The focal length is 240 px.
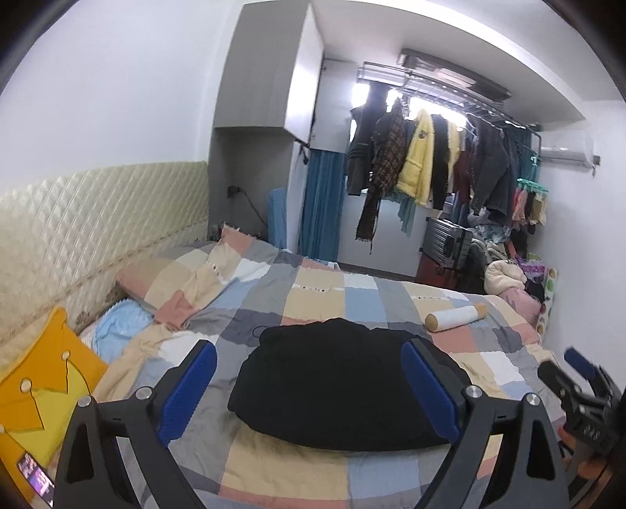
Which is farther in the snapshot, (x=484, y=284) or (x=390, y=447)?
(x=484, y=284)

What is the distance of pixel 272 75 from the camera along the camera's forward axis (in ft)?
3.453

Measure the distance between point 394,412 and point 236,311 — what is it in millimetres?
621

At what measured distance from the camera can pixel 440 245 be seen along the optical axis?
6.870 ft

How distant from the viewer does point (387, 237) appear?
2611 millimetres

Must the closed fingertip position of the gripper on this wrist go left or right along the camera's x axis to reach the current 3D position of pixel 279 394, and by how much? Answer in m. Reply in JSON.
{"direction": "left", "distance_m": 0.054}

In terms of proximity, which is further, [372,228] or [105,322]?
[372,228]

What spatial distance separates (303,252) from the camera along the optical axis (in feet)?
8.612

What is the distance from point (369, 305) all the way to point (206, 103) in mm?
1517

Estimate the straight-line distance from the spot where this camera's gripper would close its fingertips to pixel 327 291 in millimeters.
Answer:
944

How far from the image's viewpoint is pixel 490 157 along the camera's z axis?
4.206 ft

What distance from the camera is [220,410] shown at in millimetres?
451

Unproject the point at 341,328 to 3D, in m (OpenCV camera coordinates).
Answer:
(0.078, 0.136, 0.581)

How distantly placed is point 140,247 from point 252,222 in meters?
1.031

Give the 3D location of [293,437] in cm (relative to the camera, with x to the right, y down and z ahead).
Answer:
(-3.0, 29.5, 36.2)

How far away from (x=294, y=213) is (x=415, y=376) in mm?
2076

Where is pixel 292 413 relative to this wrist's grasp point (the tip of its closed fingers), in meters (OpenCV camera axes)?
(-0.029, 0.207, 0.237)

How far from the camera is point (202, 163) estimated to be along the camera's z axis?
1.212 m

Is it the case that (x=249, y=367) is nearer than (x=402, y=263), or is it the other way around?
(x=249, y=367)

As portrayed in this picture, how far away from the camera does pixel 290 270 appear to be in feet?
3.919

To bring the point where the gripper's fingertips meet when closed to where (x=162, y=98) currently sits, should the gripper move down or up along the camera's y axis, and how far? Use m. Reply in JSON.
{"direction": "up", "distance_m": 0.911}

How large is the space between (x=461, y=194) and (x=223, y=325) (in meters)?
2.034

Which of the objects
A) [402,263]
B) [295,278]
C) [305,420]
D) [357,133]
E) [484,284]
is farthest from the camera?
[402,263]

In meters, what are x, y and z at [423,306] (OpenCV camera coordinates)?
(0.526, 0.155, 1.021)

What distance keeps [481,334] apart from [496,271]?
4.366ft

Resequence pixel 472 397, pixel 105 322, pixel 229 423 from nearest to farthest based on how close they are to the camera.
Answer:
pixel 472 397 → pixel 229 423 → pixel 105 322

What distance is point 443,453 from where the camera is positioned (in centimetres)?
37.2
